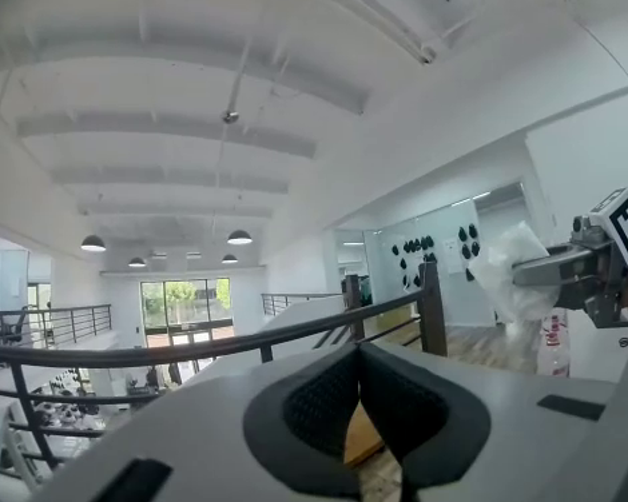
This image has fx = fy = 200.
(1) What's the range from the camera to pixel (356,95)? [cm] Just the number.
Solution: 238.3
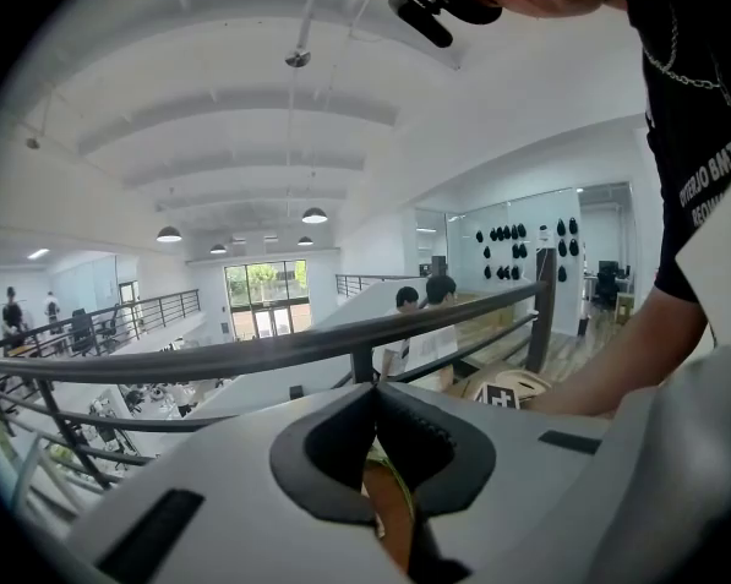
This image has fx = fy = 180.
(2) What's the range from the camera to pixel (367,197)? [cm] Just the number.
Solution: 390.3
